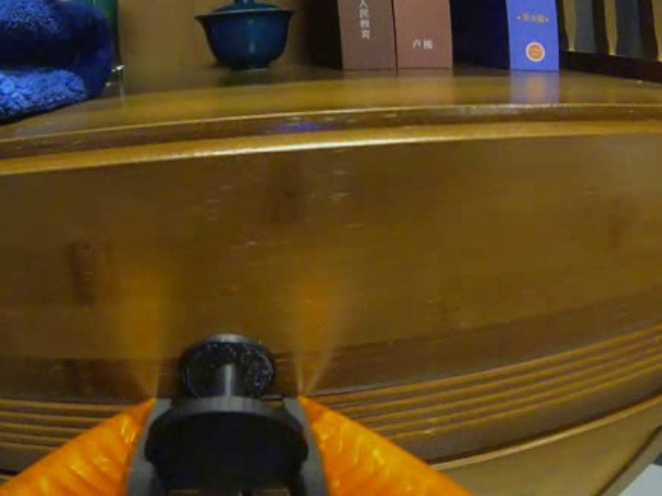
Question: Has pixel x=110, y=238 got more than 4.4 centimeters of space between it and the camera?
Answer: yes

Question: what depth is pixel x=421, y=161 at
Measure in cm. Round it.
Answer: about 11 centimeters

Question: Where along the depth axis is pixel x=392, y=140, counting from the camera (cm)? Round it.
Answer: about 11 centimeters

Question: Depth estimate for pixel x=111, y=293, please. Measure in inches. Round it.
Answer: about 4 inches

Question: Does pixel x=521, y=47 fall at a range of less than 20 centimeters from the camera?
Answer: no

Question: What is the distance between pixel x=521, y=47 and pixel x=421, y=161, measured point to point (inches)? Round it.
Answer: about 9 inches

